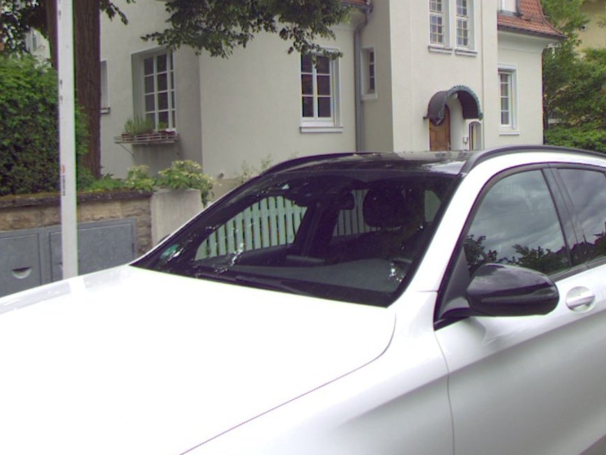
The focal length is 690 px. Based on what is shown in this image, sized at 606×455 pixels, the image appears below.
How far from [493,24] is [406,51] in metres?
3.62

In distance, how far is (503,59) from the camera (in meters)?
19.9

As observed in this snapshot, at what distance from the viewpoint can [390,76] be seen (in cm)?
1533

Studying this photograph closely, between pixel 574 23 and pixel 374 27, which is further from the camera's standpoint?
pixel 574 23

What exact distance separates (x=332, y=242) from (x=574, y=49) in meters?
21.9

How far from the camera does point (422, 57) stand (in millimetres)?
15976

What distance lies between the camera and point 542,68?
21.4 m

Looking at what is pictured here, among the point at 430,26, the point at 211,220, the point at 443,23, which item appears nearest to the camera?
the point at 211,220

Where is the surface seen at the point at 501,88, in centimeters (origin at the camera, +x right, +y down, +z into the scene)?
(518, -351, 1810)

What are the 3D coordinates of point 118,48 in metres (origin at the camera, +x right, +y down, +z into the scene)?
(-4.19, -3.91, 15.35)

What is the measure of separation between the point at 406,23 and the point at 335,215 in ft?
41.4

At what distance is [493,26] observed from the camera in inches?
699

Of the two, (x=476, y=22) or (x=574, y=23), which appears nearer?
(x=476, y=22)

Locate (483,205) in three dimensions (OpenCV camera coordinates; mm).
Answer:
(640, -78, 2487)

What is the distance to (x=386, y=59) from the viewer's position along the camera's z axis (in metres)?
15.4

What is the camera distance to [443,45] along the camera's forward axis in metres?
16.3

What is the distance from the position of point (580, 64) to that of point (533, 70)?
11.8 feet

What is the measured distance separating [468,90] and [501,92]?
1.94 metres

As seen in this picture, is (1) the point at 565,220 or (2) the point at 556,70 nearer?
(1) the point at 565,220

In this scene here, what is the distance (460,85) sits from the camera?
53.2 ft

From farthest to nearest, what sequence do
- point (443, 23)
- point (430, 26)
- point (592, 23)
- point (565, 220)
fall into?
point (592, 23) → point (430, 26) → point (443, 23) → point (565, 220)

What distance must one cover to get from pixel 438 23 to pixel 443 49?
26.2 inches

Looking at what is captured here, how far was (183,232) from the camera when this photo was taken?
127 inches
